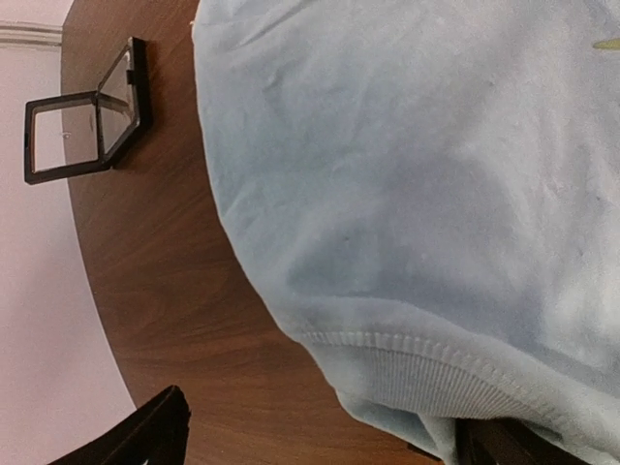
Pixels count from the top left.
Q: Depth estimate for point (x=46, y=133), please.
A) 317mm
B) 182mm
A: A
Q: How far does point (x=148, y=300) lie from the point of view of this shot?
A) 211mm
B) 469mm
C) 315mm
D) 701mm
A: A
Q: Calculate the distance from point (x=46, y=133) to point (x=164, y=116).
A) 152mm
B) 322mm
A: B
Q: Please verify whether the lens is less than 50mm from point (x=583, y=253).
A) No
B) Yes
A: A
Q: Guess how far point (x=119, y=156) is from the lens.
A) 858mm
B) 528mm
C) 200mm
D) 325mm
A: C
